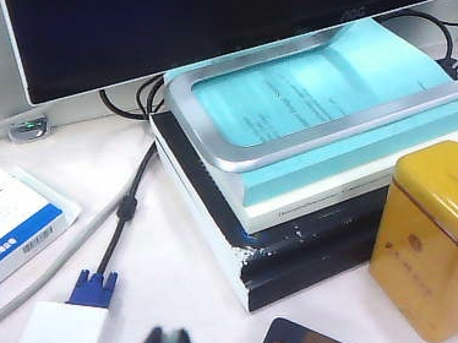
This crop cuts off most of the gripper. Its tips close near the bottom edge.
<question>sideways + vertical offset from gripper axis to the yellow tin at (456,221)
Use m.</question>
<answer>0.158 m to the right; 0.157 m down</answer>
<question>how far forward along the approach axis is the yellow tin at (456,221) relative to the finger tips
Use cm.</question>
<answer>22.1 cm</answer>
